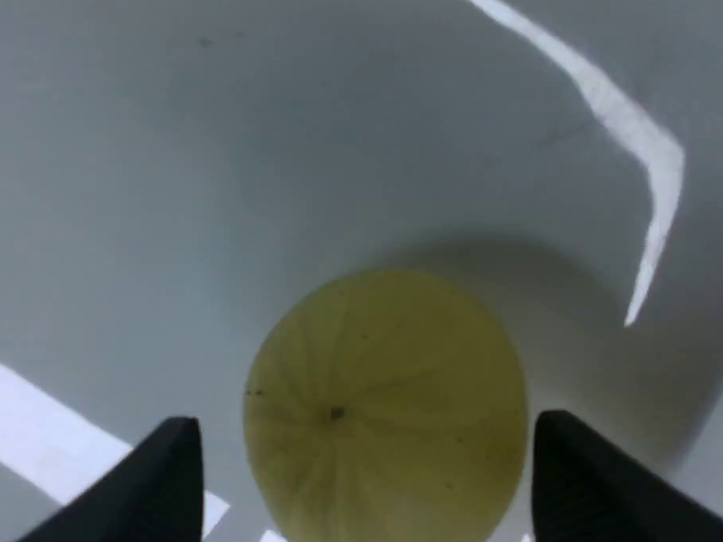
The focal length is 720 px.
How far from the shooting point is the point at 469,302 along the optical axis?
138 millimetres

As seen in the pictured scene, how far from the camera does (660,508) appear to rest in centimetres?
8.5

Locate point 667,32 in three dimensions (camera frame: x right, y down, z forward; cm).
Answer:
(5.3, -4.2, 12.9)

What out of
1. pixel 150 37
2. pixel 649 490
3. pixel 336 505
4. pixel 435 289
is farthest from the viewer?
pixel 150 37

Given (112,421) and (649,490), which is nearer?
(649,490)

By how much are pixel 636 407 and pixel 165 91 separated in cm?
12.0

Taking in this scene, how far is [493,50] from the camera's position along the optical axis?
0.457ft

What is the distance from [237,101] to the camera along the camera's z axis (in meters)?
0.155

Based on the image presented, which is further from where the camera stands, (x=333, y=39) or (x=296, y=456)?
(x=333, y=39)

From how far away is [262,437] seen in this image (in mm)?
125

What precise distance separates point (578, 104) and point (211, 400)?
0.328 feet

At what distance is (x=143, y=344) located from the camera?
16.5 centimetres

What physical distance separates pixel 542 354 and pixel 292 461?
0.190ft

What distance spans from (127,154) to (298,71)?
4.4cm

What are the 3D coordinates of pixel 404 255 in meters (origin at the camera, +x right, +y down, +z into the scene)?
(0.009, -0.003, 0.151)

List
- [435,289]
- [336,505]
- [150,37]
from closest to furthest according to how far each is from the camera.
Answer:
[336,505], [435,289], [150,37]

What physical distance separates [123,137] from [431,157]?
7.0 centimetres

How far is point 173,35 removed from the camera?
156 millimetres

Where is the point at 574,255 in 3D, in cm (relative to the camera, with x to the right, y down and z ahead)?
(4.2, -0.3, 14.4)

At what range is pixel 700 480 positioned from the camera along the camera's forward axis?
0.510 ft

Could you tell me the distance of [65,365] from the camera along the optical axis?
170 millimetres

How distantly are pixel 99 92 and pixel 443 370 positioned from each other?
0.331 feet

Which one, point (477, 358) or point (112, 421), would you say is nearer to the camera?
point (477, 358)
